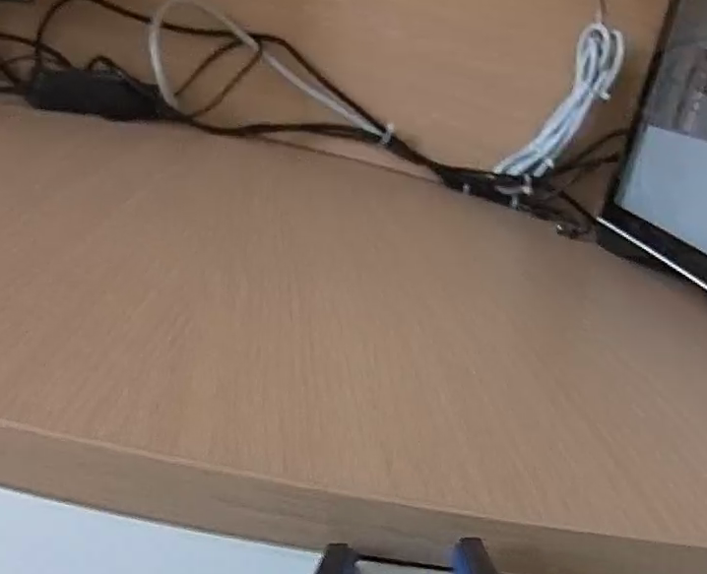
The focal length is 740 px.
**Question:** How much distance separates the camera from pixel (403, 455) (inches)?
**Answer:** About 6.9 in.

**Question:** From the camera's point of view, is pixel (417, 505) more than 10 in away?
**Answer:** No.

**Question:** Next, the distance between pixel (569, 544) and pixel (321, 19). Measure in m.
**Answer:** I'd say 0.557 m.

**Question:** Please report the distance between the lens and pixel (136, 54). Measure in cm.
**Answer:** 61.2 cm, roughly.

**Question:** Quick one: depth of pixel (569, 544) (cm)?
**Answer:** Somewhere near 16.2 cm.

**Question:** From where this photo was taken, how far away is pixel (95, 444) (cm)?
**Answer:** Around 14.6 cm.

